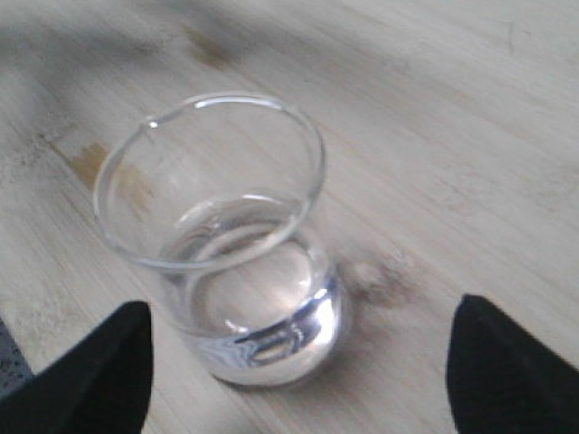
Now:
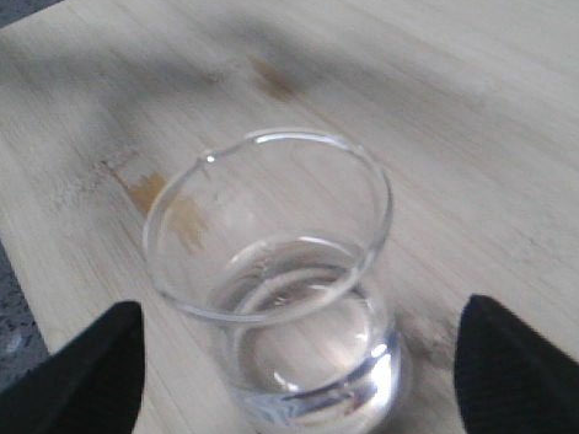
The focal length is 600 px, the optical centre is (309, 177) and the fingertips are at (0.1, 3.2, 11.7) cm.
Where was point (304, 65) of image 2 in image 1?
[236, 33]
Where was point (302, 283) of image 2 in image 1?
[247, 239]
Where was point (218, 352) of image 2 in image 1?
[171, 303]
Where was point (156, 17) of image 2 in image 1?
out of view
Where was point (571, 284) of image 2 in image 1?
[490, 225]
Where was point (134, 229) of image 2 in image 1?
[78, 199]
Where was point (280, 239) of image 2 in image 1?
[225, 198]
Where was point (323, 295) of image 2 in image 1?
[264, 242]
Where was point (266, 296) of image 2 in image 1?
[214, 252]
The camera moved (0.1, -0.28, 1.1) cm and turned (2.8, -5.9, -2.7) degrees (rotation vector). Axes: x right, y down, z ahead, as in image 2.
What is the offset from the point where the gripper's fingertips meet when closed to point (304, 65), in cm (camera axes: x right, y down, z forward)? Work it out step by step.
In image 1: (236, 33)
Lens distortion: small
Corrected for the turn = (236, 33) rotated by (-2.8, 5.9, 2.7) degrees = (305, 63)
Disparity in y = 63 - 65 = -2 px, too small to triangulate
Depth: about 25.7 cm
Right of the camera = (x - centre x) * depth / focal length = (304 - 309) * 25.7 / 600 = -0.2 cm
Down from the camera = (y - centre y) * depth / focal length = (65 - 177) * 25.7 / 600 = -4.8 cm
Offset = (right, down, depth) - fingertips = (-0.2, -4.8, 25.7) - (0.1, 3.2, 11.7) = (-0.3, -8.0, 14.0) cm
Between the fingers? no
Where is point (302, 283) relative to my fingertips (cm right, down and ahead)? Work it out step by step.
In image 1: (247, 239)
Lens distortion: small
Corrected for the turn = (247, 239) rotated by (-2.8, 5.9, 2.7) degrees = (305, 267)
Disparity in y = 267 - 283 = -16 px
Pixels from centre = 267 - 177 = 90 px
Depth = (focal length * move down - pixels from centre * move ahead) / disparity = (600 * (-0.28) - 90 * 1.1) / (-16) = (-168 - 99) / (-16) = -267 / (-16) = 16.7 cm
Right of the camera = (x - centre x) * depth / focal length = (302 - 309) * 16.7 / 600 = -0.2 cm
Down from the camera = (y - centre y) * depth / focal length = (283 - 177) * 16.7 / 600 = 3.0 cm
Offset = (right, down, depth) - fingertips = (-0.2, 3.0, 16.7) - (0.1, 3.2, 11.7) = (-0.3, -0.2, 5.0) cm
Between the fingers? no
